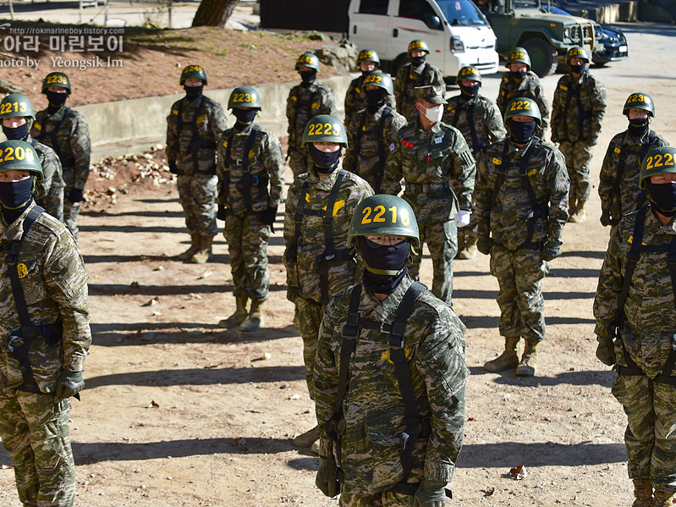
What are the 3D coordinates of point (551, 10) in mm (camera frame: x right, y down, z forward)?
(7016, -7991, 28069)

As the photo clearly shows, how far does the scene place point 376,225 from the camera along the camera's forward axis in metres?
4.17

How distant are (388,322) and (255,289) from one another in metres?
5.44

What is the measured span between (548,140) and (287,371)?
42.2ft

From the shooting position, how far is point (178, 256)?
12.2m

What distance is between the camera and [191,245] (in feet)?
40.3

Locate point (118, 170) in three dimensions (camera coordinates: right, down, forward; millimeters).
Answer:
(-4057, -1535, 15879)

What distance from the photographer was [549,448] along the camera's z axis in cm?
687

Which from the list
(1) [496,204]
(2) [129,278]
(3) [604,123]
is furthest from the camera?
(3) [604,123]

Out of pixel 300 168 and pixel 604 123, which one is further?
pixel 604 123

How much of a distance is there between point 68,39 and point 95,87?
8.99 feet

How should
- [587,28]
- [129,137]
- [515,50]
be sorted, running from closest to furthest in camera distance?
[515,50] → [129,137] → [587,28]

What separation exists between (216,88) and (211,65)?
5.74 ft

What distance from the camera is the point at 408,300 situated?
4114mm

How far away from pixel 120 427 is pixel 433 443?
13.1ft

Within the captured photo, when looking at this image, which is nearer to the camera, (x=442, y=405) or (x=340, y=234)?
(x=442, y=405)

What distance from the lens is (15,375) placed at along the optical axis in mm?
5255

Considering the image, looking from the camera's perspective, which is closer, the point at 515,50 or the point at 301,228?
the point at 301,228

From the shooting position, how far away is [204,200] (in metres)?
11.5

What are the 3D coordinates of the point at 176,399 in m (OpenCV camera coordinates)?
(-1.49, 1.34, 7.90)

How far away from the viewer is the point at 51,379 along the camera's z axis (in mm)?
5288

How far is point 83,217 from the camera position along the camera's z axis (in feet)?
45.9

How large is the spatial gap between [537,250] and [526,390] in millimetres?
1315
